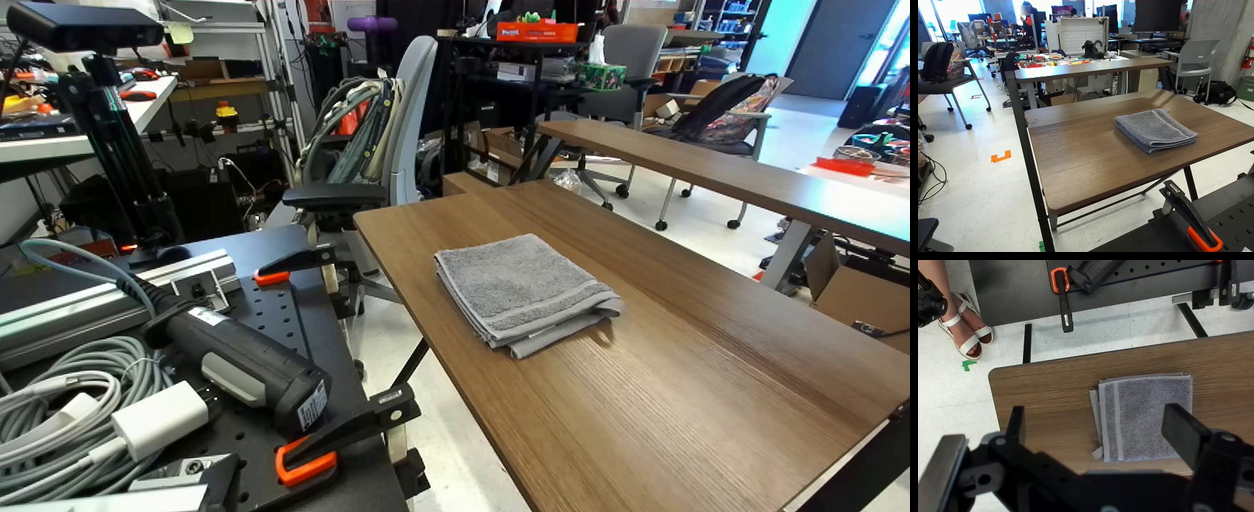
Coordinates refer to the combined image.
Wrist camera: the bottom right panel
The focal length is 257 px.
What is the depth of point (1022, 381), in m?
0.536
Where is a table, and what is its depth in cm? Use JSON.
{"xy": [1048, 396], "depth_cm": 54.1}
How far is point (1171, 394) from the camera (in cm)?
49.0
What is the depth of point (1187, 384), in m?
0.471
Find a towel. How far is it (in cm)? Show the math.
Position in the image: (1139, 417)
Edges: (1143, 375), (1150, 459)
Size in the image = sqrt((1150 - 1143)^2 + (459 - 375)^2) = 84 px
Actual size: about 17.7 cm
Depth = focal length * actual size / size in the image = 257 * 17.7 / 84 = 54.2 cm
